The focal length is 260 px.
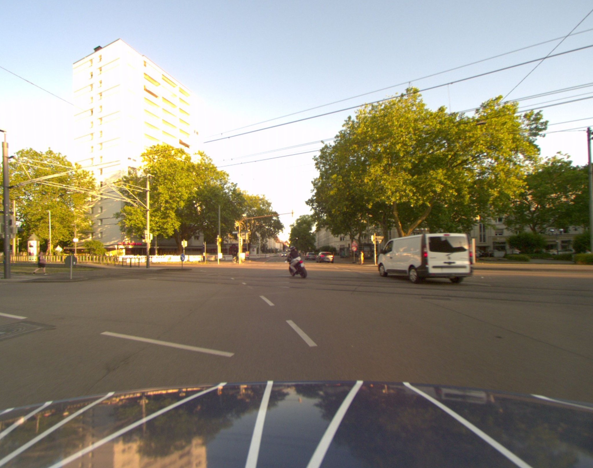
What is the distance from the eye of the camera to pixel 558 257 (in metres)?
34.3

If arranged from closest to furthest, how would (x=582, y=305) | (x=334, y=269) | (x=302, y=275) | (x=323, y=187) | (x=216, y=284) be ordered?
1. (x=582, y=305)
2. (x=216, y=284)
3. (x=302, y=275)
4. (x=334, y=269)
5. (x=323, y=187)

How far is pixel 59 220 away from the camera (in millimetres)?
47313

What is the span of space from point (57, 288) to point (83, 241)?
190ft

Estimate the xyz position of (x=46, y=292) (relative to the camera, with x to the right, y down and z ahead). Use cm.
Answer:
(-1028, 240, 976)

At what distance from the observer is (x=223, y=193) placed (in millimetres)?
48821

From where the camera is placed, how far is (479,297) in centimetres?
876

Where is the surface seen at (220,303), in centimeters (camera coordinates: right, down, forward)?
(-235, 212, 781)

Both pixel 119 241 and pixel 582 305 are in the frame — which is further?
pixel 119 241

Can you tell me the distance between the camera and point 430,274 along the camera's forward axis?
9711 millimetres

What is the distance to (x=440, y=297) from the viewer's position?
8531 mm

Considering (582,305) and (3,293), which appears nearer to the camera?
(582,305)

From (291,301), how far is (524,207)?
56045mm

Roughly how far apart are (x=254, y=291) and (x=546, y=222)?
66.6 metres

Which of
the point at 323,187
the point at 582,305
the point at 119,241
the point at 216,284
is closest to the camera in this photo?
the point at 582,305

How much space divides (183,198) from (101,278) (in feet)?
95.2

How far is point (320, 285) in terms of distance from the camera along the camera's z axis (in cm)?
1149

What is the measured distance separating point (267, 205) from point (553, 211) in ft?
185

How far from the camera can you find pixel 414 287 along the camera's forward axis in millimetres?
10675

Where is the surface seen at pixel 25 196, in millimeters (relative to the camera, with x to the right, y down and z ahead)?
(-52677, -7413, 46683)

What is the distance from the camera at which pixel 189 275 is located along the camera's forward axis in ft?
53.7

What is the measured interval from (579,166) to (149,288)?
2565 inches

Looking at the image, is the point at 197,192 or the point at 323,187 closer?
the point at 323,187
